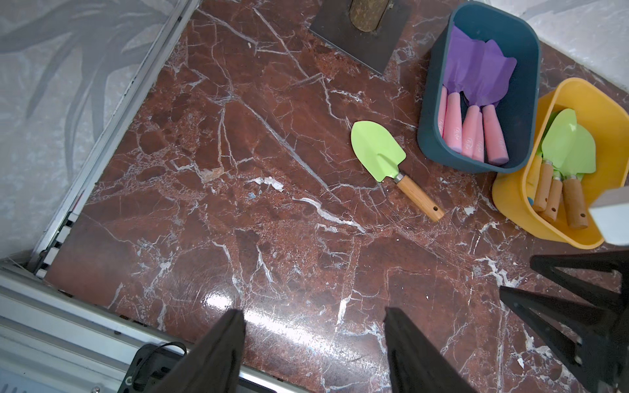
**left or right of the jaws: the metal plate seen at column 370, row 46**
right

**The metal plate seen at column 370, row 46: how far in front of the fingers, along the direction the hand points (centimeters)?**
about 38.9 centimeters

